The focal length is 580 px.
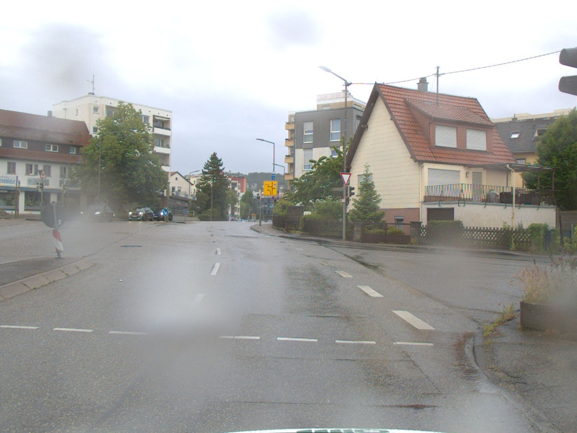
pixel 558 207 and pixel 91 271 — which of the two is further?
pixel 558 207

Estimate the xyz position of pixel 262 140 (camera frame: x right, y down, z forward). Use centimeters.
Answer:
(-273, -776, 6235)

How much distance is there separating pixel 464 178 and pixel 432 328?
89.4ft

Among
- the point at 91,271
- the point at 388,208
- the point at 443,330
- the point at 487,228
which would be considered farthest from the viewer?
the point at 388,208

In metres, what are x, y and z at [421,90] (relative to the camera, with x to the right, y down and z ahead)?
(8.58, -7.78, 37.32)

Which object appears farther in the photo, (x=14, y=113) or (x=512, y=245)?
(x=14, y=113)

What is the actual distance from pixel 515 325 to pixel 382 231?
2371 cm

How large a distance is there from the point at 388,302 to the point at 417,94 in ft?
93.6

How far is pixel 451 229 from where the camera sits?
2745 cm

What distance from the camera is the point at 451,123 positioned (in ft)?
112

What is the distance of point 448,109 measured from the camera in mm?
36178

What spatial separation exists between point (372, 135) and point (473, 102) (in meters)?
7.94

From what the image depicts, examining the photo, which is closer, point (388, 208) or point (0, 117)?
point (388, 208)

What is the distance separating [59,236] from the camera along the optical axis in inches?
570

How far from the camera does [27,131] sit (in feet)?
250

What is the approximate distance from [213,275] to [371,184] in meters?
20.1

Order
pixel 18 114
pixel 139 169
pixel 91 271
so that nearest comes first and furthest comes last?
pixel 91 271 < pixel 139 169 < pixel 18 114

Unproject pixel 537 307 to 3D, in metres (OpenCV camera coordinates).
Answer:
(3.09, 1.08, 7.11)

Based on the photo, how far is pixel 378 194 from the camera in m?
32.3

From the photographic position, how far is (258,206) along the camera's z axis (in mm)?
62700

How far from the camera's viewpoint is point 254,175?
62.3 metres

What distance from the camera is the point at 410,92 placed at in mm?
36470

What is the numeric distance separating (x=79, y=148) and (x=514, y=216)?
208 ft
